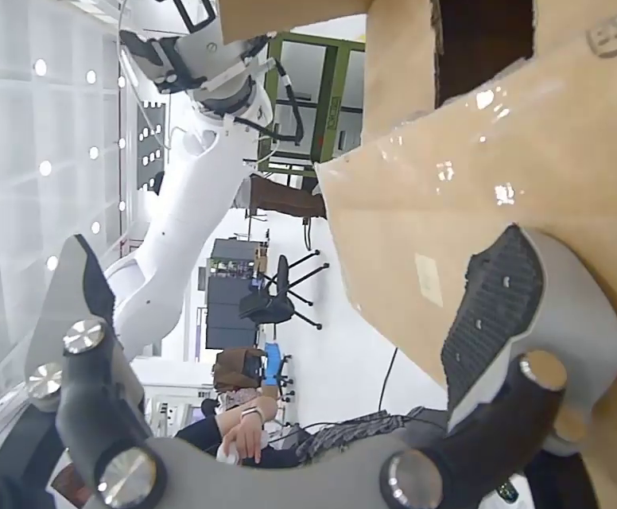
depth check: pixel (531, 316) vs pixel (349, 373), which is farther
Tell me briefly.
Pixel (349, 373), I'd say.
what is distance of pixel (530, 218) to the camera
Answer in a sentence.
I'd say 4.0 inches.
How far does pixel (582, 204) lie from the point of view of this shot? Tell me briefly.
Around 3.5 inches.
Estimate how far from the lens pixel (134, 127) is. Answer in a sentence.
That's 243.5 inches.
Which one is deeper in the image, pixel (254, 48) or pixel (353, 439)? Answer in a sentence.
Pixel (353, 439) is deeper.
